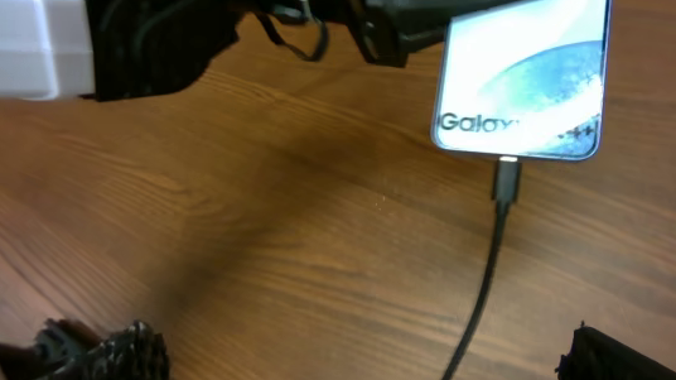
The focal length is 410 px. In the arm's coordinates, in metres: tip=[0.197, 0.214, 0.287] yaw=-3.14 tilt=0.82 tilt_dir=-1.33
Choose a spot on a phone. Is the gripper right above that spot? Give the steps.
Phone: pixel (522, 73)
Where the gripper would land: (455, 351)
Offset right in the picture ≈ 0.053 m
Offset up in the picture ≈ 0.119 m
Picture right, in the arm's axes = (cos(yaw), sin(yaw)) = (cos(-3.14), sin(-3.14)) = (-1.000, -0.002)
Picture up, in the arm's axes = (-sin(yaw), cos(yaw)) = (0.002, -1.000)
Move = offset right × picture right + offset up × picture up = 0.053 × (-1.000, -0.002) + 0.119 × (0.002, -1.000) = (-0.053, -0.119) m
New position = tip + move = (0.197, 0.214) + (-0.053, -0.119) = (0.144, 0.095) m
Length of the move = √((-0.053)² + (-0.119)²) = 0.130 m
Lined up (within 0.02 m)? 0.130 ≥ 0.02, so no
